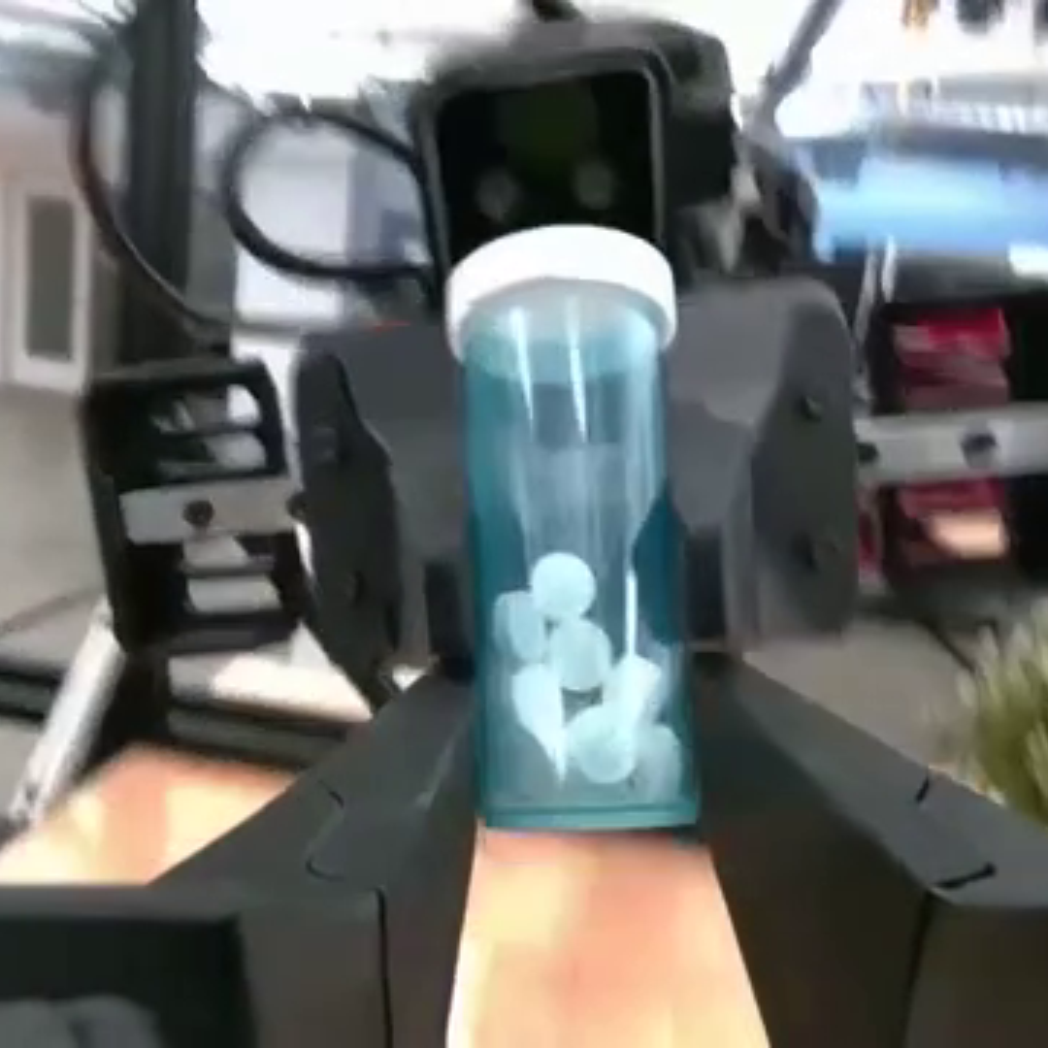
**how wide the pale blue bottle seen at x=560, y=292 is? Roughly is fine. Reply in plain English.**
Probably around 2 cm.

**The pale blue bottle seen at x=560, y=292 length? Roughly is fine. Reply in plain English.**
around 7 cm

